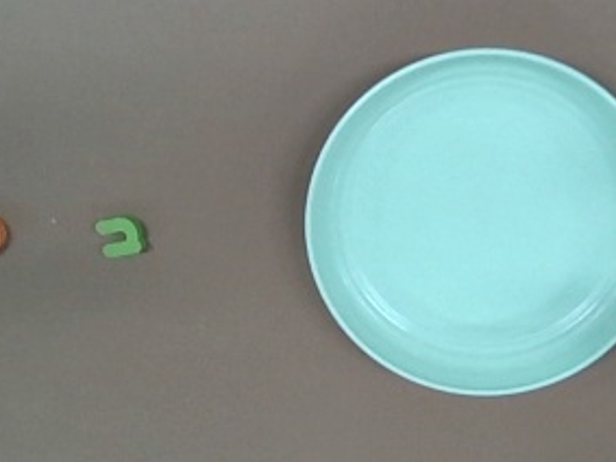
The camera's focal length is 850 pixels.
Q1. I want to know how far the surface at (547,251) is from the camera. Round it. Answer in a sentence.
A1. I'd say 47 centimetres.

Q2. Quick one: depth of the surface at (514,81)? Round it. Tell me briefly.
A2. Looks like 44 centimetres.

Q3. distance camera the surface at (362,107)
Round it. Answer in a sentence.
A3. That's 45 centimetres.

